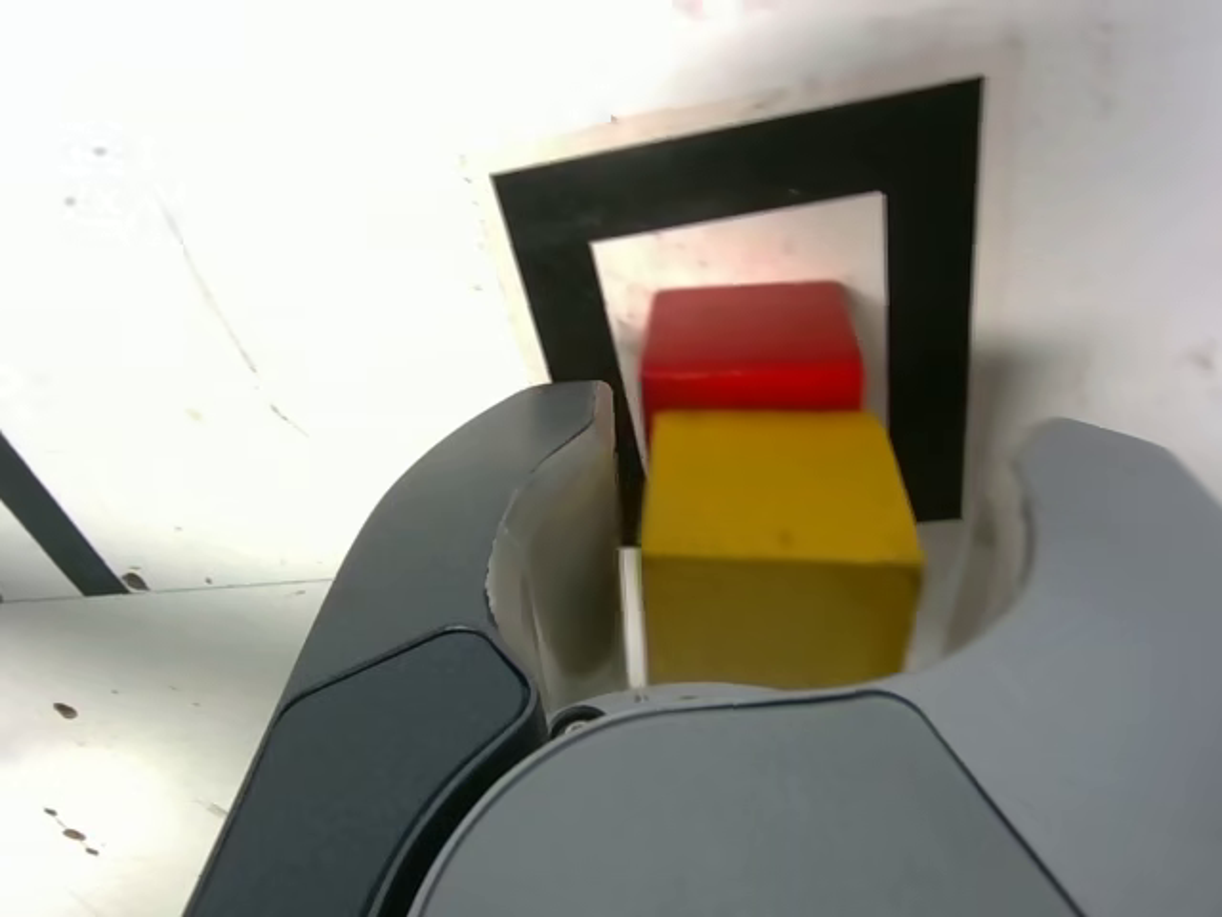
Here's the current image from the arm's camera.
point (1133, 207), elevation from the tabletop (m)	0.000
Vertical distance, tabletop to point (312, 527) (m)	0.000
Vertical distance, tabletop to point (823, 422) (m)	0.044
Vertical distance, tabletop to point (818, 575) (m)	0.078
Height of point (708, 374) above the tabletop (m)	0.037
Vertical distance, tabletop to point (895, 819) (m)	0.129
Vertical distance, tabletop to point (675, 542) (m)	0.074
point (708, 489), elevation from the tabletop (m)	0.062
